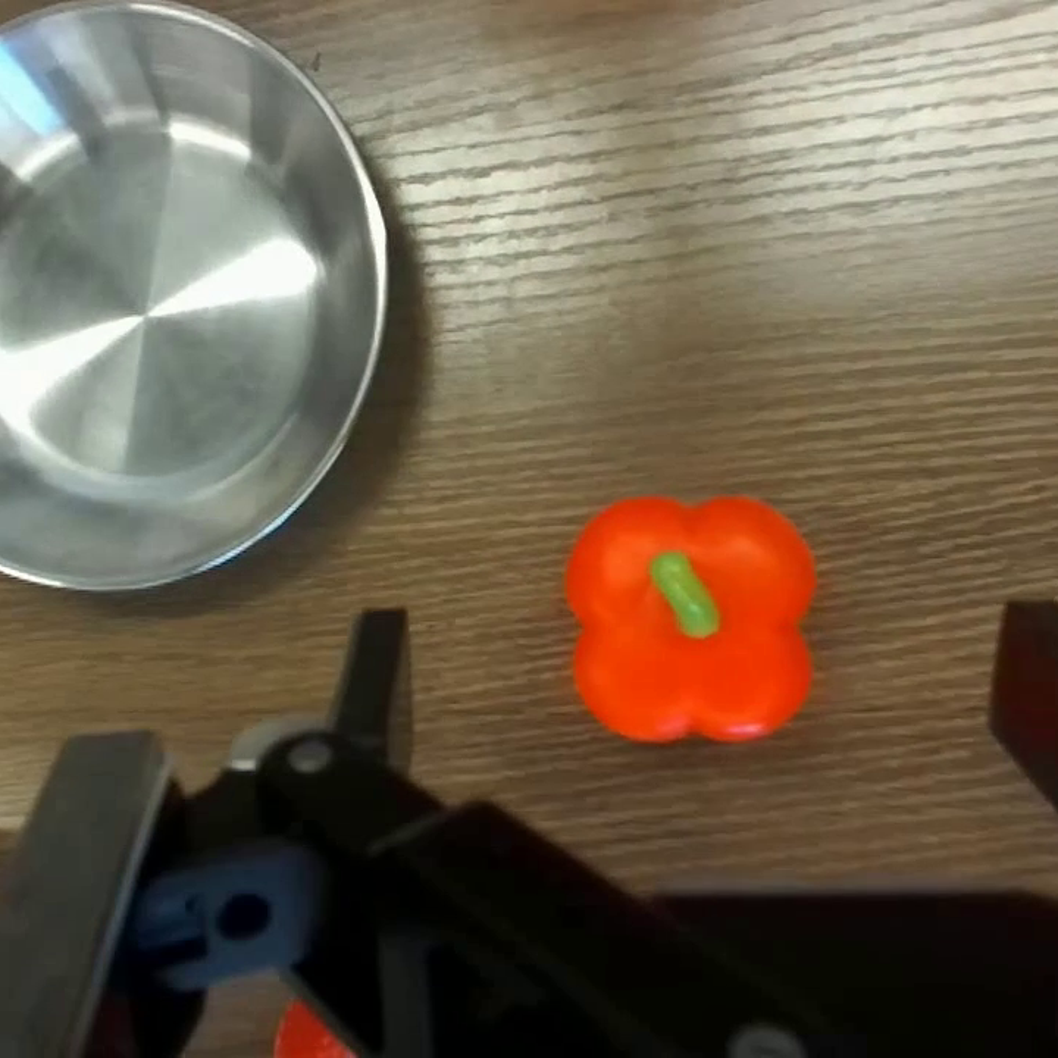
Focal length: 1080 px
Please compare the pan and the red pepper at (686, 575) and say which is nearer to the camera. the red pepper
How wide should I open the fingers to get around the red pepper at (686, 575)? 4.1 cm
